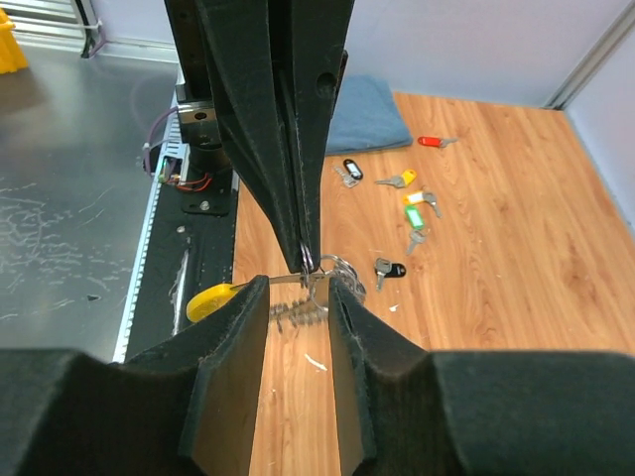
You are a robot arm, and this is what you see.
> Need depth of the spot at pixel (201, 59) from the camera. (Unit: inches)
6.2 inches
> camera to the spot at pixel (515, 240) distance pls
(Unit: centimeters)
64.8 centimeters
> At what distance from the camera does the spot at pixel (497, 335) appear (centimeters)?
54.9 centimeters
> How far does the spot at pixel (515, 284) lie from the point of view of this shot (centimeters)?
60.2 centimeters
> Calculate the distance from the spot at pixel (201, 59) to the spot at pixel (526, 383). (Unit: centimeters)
16.3 centimeters
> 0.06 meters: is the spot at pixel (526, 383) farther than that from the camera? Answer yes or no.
No
